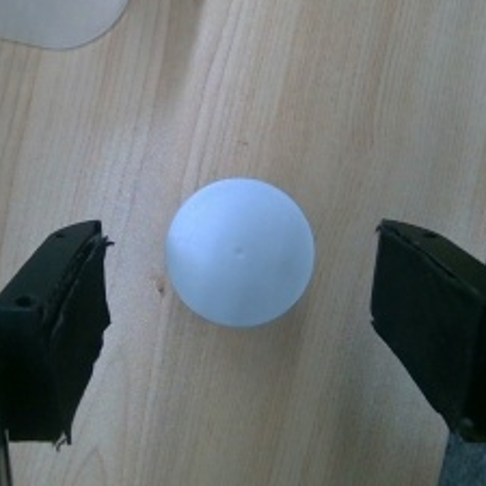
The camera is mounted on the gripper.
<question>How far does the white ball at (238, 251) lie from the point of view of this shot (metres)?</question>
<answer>That's 0.126m.</answer>
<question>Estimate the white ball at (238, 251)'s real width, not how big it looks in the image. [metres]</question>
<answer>The white ball at (238, 251): about 0.039m.</answer>
